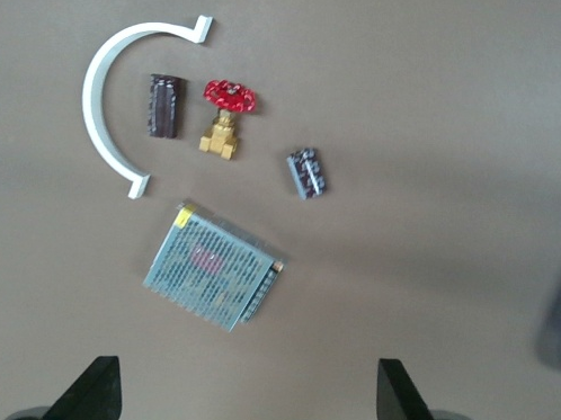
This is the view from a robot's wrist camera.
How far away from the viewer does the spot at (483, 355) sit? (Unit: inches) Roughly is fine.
I'd say 20 inches.

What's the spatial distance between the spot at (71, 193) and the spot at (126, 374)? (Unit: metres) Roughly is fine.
Close to 0.24 metres.

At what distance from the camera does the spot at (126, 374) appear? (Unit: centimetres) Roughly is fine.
It's 55 centimetres away.

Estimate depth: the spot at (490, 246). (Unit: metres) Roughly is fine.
Around 0.47 metres.

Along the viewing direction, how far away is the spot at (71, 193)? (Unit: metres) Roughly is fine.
Maybe 0.49 metres.

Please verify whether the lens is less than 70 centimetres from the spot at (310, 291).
yes

